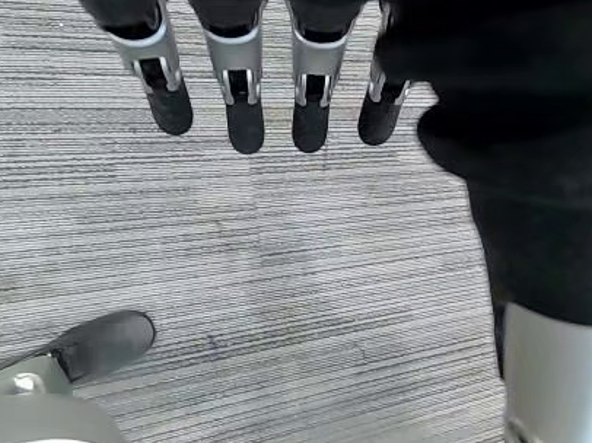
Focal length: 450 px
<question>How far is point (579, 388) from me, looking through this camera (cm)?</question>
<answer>7.3 centimetres.</answer>
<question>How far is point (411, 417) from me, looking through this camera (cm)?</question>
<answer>63.6 centimetres.</answer>
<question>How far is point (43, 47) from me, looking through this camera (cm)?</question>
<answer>54.9 centimetres.</answer>
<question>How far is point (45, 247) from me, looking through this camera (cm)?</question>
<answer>52.1 centimetres.</answer>
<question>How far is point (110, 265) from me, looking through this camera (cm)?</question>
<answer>53.9 centimetres.</answer>
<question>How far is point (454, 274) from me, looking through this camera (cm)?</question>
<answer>68.8 centimetres.</answer>
